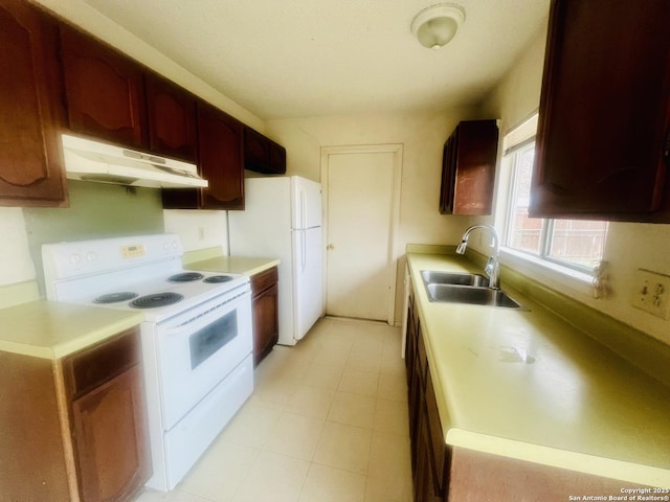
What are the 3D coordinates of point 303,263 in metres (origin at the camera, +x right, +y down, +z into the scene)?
(-0.33, 0.12, 2.66)

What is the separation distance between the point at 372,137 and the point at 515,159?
1.50 metres

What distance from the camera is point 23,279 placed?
1225mm

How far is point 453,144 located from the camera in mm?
2258

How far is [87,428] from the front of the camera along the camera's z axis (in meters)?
1.01

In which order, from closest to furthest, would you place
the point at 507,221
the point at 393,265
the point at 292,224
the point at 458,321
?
the point at 458,321, the point at 507,221, the point at 292,224, the point at 393,265

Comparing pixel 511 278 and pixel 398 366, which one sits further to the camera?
pixel 398 366

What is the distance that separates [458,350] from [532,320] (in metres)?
0.54

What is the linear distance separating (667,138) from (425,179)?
255 cm

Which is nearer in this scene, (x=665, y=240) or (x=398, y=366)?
(x=665, y=240)

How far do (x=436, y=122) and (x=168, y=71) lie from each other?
8.11ft

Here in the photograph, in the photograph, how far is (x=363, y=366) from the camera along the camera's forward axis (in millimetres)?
2371

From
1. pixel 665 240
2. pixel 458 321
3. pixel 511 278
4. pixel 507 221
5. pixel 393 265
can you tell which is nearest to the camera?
pixel 665 240

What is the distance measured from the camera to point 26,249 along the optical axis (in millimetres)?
1227

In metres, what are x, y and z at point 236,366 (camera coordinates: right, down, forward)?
(-0.67, 0.79, 1.78)

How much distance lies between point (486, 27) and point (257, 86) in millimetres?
1750

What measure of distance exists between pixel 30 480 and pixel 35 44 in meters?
1.69

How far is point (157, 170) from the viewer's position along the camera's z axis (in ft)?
4.58

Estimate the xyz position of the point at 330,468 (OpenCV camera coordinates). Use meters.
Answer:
(-0.03, 1.19, 1.44)

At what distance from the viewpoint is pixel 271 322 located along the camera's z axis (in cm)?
252

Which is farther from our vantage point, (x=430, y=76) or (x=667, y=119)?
(x=430, y=76)

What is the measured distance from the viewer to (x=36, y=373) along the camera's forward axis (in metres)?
0.93

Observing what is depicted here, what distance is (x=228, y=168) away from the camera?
2.17 meters
